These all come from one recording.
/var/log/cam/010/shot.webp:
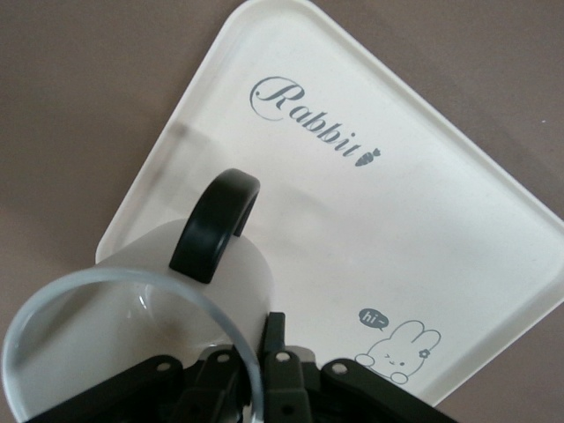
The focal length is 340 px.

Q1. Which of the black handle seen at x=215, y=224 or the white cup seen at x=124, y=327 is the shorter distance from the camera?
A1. The black handle.

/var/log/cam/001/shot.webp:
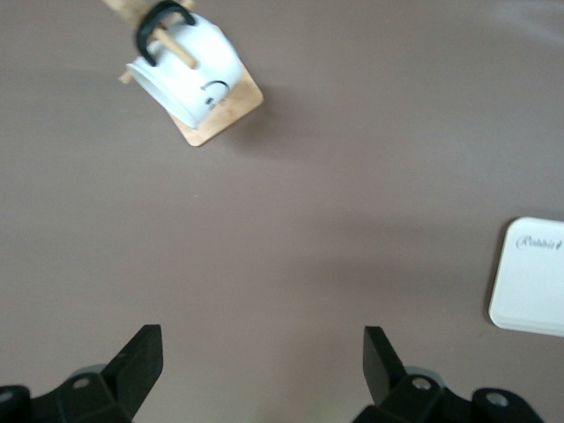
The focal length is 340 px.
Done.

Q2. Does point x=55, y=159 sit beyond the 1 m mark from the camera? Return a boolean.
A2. False

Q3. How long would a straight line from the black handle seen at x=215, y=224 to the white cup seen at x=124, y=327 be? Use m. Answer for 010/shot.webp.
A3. 0.104 m.

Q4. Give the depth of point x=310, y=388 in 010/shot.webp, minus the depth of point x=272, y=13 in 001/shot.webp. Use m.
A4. -0.500 m.

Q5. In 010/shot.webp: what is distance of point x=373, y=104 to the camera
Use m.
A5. 0.202 m.

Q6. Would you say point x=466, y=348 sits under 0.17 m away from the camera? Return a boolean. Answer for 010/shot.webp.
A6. False

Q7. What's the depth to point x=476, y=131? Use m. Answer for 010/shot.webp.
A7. 0.214 m.

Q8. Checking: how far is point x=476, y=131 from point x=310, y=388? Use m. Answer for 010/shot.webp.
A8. 0.189 m.

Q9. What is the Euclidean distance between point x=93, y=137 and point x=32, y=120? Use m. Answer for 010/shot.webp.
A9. 0.035 m.

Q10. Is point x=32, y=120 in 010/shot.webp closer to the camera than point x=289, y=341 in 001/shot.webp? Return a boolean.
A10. True

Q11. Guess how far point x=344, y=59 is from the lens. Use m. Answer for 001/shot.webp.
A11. 0.618 m.

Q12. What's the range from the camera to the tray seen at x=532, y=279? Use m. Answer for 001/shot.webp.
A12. 0.662 m.

